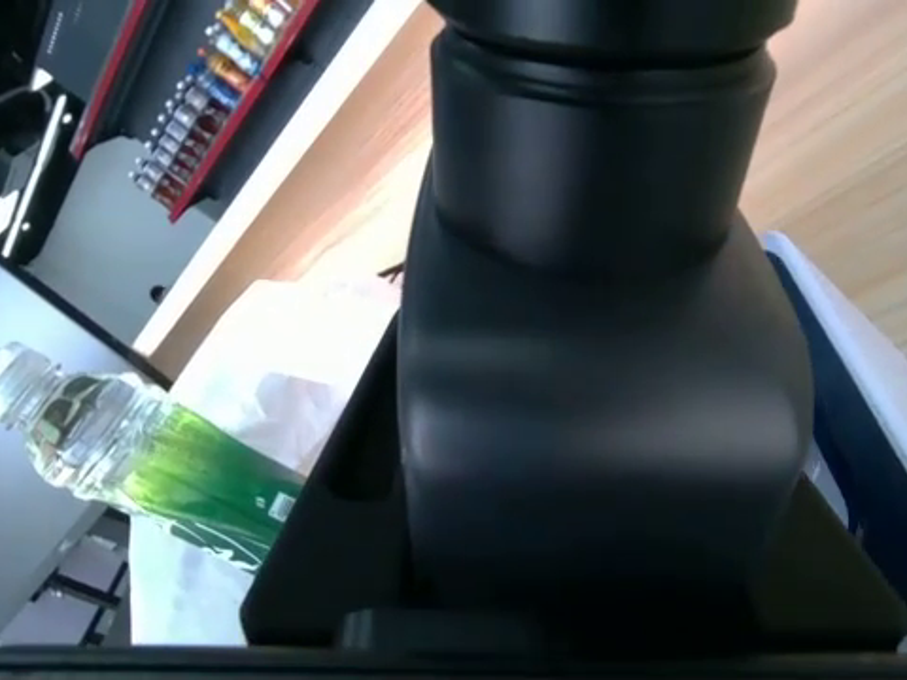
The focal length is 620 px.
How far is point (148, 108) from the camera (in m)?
2.346
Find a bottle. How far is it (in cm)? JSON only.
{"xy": [119, 444], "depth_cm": 32.1}
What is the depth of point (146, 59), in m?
2.216
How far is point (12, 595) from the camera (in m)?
0.703
